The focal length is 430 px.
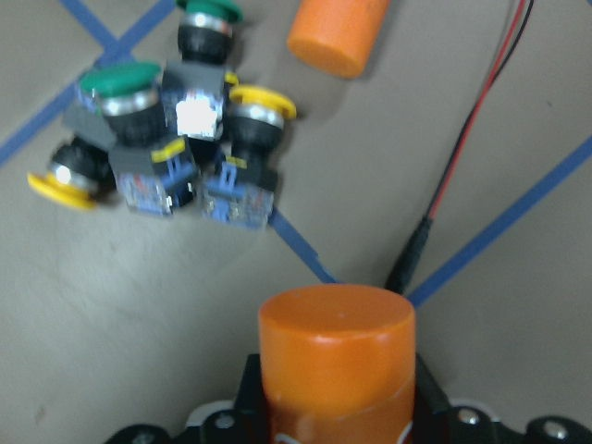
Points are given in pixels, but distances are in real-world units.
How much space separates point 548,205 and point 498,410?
13.5 cm

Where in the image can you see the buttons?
(175, 138)

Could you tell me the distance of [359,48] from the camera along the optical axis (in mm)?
225

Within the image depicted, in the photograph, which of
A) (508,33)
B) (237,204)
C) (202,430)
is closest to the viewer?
(202,430)

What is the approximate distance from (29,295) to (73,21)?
0.17m

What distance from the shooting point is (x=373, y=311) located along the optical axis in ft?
0.42

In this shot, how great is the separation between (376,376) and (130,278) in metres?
0.20

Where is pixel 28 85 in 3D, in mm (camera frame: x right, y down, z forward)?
(-163, -84, 258)

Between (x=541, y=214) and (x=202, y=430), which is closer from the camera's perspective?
(x=202, y=430)

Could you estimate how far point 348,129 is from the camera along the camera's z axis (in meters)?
0.26

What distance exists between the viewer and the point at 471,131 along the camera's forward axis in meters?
0.27

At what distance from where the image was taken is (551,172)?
268mm

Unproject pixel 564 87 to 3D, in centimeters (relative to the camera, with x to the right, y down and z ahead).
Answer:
(16.5, -8.5, 26.5)

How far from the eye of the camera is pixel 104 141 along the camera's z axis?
9.11 inches

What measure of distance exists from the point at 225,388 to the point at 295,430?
0.545 ft

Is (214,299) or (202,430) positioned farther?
(214,299)

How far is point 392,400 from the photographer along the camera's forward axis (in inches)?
4.68

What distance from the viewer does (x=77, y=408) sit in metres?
0.27
